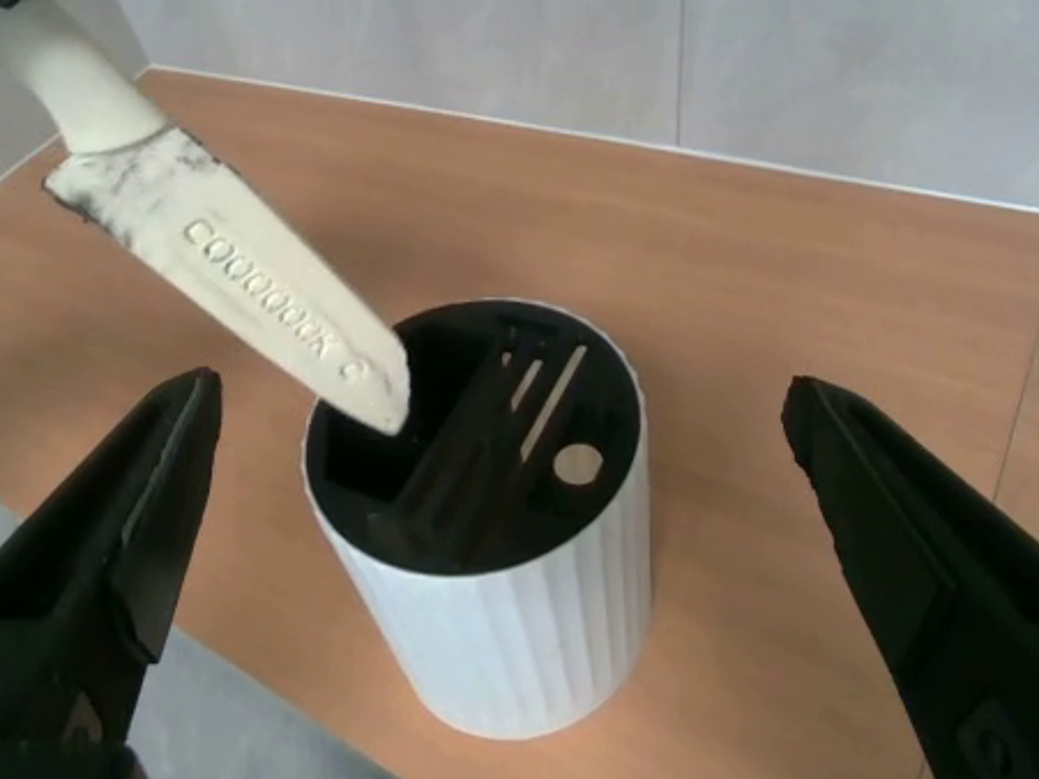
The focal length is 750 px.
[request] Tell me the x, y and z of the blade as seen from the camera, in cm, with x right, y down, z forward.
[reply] [-8.6, -6.7, 22.2]
